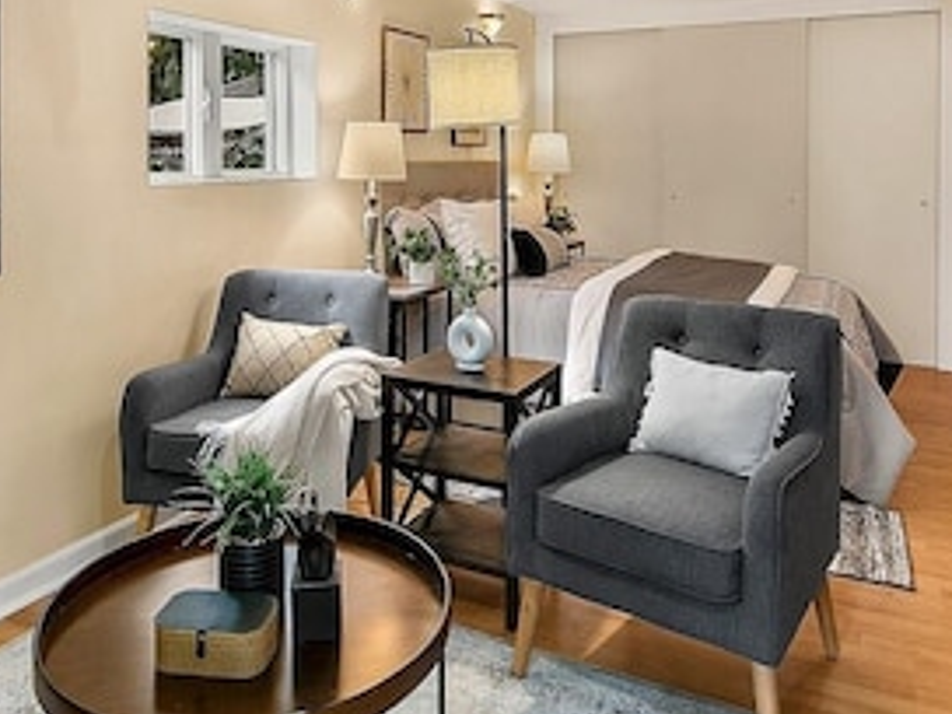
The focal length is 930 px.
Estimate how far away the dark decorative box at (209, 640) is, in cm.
145.7
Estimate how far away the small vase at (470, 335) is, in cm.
293.0
